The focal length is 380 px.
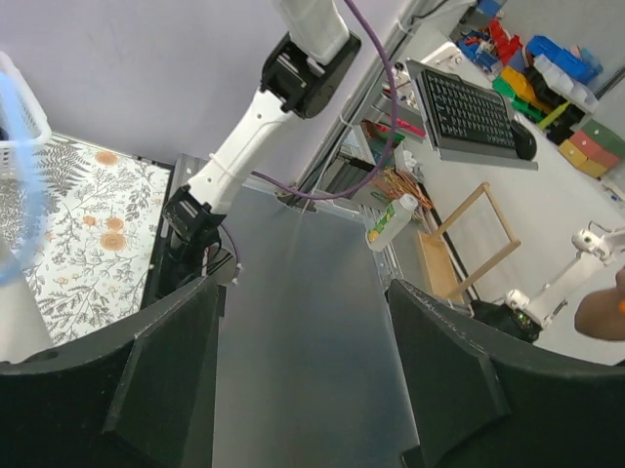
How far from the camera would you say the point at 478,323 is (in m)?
0.096

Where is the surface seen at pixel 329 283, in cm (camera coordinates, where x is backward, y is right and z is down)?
(-82.8, 5.3, 9.8)

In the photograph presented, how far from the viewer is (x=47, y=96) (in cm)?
73.2

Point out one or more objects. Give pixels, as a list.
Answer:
- hanger (24, 175)

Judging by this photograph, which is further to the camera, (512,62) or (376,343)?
(512,62)

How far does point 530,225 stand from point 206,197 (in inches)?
90.46

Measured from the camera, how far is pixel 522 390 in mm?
59

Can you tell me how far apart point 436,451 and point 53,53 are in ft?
2.806

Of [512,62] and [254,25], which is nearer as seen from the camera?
[254,25]

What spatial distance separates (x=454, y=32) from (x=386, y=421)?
143.55 inches

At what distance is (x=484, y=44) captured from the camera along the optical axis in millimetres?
3146

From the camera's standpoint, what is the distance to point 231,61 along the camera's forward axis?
73.4 centimetres

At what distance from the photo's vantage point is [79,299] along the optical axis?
55.2cm

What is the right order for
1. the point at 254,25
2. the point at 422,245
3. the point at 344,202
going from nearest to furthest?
1. the point at 254,25
2. the point at 344,202
3. the point at 422,245

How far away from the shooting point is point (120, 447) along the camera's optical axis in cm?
7.6

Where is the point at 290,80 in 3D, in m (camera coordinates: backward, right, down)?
(-0.513, -0.019, -0.212)

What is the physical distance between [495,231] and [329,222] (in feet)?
6.346

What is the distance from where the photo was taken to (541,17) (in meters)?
2.920
